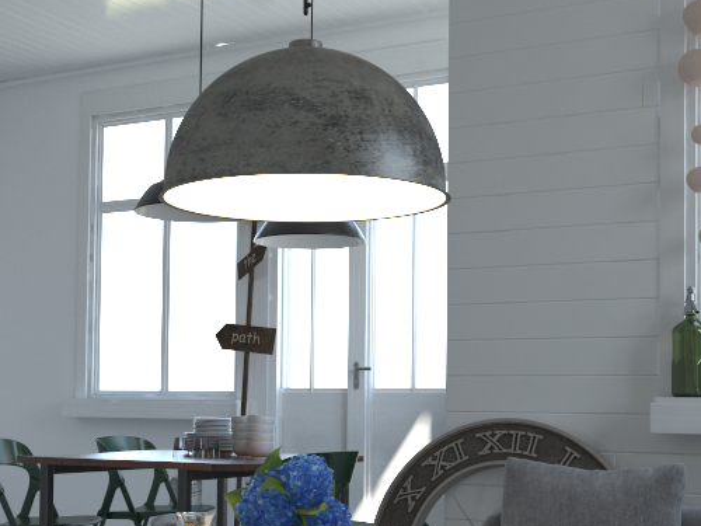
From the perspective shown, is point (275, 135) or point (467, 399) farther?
point (467, 399)

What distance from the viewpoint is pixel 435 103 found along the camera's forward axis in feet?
26.4

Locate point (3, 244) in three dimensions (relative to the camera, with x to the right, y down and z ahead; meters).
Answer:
(-2.67, -0.15, 9.43)

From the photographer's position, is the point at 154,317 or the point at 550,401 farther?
the point at 154,317

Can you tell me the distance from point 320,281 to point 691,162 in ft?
12.1

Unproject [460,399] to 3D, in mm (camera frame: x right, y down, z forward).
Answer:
(454, 564, 5180)

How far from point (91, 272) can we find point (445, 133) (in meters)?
2.84

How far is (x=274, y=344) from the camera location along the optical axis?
8.08m

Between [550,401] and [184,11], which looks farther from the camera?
[184,11]

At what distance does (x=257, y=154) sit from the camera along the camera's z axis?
7.61 ft

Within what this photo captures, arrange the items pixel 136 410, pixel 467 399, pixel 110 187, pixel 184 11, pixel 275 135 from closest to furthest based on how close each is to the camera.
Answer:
pixel 275 135
pixel 467 399
pixel 184 11
pixel 136 410
pixel 110 187

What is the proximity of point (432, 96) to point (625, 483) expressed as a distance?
4.18 meters

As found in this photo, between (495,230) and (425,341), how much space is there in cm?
276

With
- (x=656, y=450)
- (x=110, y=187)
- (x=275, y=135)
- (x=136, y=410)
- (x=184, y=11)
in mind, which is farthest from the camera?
(x=110, y=187)

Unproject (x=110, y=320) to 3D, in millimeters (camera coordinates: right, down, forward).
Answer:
(-1755, 416, 8977)

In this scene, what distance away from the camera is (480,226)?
5229 mm

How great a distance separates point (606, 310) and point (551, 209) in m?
0.47

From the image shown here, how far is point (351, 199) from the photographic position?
2865 mm

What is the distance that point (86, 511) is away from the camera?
28.9 feet

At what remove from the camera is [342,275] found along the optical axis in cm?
819

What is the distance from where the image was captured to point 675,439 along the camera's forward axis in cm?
479

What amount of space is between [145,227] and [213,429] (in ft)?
9.86

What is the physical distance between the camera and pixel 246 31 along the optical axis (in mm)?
8394
